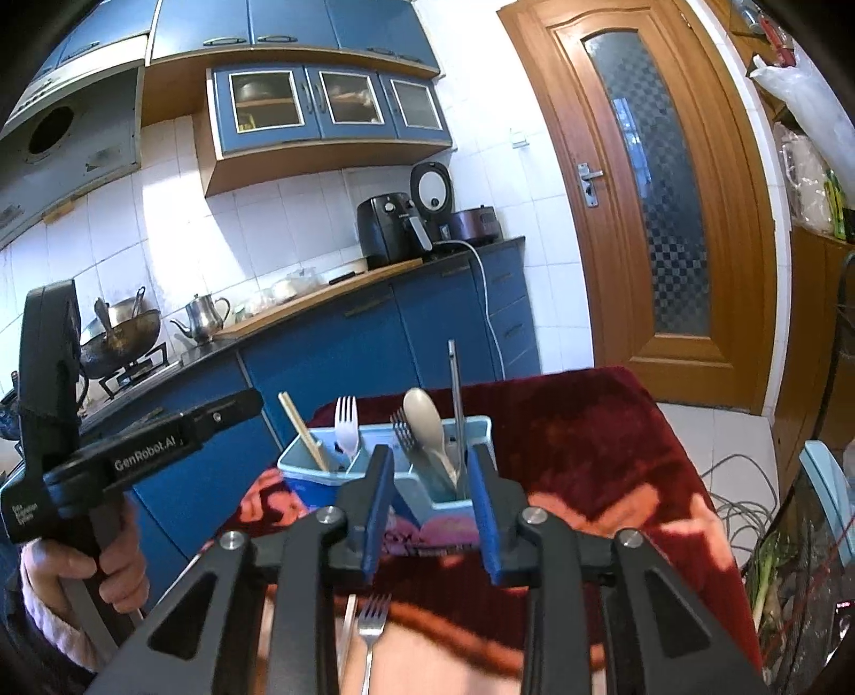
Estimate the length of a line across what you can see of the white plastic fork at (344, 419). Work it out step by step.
Physical size ≈ 6.0 cm
Edges: (342, 397), (350, 458)
Apparent size = √((350 - 342)² + (458 - 397)²) = 62 px
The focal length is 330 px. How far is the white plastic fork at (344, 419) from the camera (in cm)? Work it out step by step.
Distance from the camera = focal length · physical size / apparent size = 330 · 6.0 / 62 = 31.9 cm
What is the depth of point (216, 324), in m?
0.912
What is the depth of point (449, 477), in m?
0.274
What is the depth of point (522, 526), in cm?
7.5
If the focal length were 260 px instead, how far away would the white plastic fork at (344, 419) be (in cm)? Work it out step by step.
Distance from the camera = focal length · physical size / apparent size = 260 · 6.0 / 62 = 25.2 cm
